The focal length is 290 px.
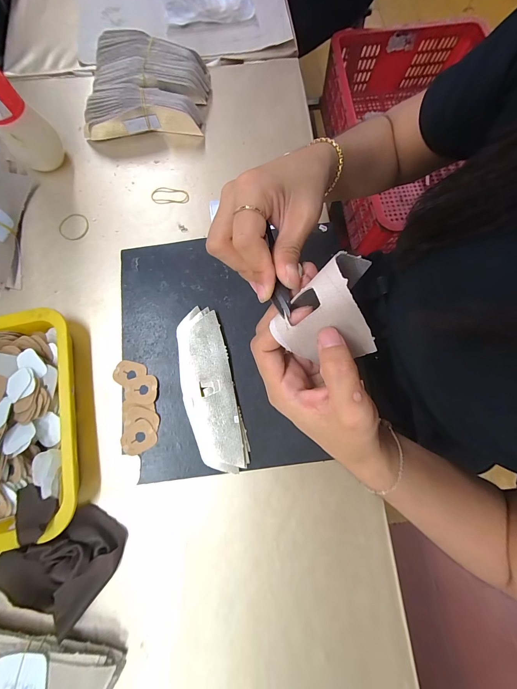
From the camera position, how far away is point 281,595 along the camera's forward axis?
368 millimetres

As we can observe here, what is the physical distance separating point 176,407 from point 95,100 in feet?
1.543

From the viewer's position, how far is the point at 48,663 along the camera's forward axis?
1.056ft

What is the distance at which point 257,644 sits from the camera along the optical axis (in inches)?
14.21

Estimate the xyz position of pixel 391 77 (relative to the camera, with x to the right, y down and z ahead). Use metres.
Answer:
(0.409, -0.835, 0.812)

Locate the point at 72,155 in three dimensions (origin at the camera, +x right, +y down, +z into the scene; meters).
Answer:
(-0.305, -0.312, 0.424)

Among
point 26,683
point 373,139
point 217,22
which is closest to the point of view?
point 373,139

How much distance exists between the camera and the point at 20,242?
405 mm

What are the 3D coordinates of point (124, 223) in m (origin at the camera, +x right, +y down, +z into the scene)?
(-0.207, -0.191, 0.417)

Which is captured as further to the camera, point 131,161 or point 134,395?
point 131,161

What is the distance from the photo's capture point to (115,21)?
45.2 cm

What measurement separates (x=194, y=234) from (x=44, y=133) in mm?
250

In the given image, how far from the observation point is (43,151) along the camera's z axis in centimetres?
37.8

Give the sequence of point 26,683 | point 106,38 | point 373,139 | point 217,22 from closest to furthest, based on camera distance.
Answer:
1. point 373,139
2. point 26,683
3. point 106,38
4. point 217,22

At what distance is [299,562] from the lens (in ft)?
1.223

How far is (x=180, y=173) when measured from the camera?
1.398 feet

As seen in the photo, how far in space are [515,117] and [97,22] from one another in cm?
70.1

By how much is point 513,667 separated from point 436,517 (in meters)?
1.381

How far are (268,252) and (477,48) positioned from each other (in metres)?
0.255

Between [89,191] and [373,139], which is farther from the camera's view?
[89,191]

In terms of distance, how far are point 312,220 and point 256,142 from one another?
0.367 meters

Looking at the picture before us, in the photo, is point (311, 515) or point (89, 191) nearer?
point (311, 515)

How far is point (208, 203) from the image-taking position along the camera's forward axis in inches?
16.69
